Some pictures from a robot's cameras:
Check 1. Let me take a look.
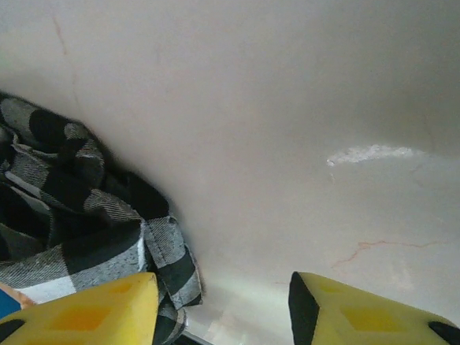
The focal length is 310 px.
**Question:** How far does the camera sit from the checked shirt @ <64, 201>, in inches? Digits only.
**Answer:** 6.5

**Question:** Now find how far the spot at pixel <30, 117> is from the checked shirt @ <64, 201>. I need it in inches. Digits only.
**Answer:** 2.8

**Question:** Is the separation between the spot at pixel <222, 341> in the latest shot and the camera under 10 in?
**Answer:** No

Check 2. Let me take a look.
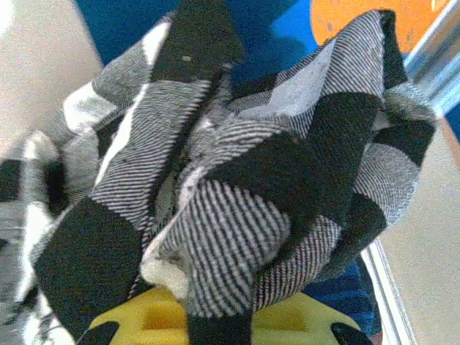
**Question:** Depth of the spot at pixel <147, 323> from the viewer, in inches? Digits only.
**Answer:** 2.5

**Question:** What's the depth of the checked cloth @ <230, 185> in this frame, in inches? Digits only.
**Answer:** 2.0

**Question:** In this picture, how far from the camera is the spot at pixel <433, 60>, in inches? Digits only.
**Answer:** 10.0

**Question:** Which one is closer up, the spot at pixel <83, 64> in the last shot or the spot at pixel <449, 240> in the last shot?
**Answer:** spot at pixel <83, 64> in the last shot

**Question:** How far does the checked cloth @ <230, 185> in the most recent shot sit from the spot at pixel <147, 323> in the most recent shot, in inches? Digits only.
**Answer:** 1.5

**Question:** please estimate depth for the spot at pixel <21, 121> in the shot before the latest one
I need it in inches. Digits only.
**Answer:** 7.7

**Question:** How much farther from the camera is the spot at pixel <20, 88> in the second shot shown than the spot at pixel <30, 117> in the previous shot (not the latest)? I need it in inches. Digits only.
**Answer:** 1.6

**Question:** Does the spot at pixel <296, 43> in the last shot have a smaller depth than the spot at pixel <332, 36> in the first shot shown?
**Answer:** No

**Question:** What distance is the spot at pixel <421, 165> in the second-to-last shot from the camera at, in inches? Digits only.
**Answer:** 3.6

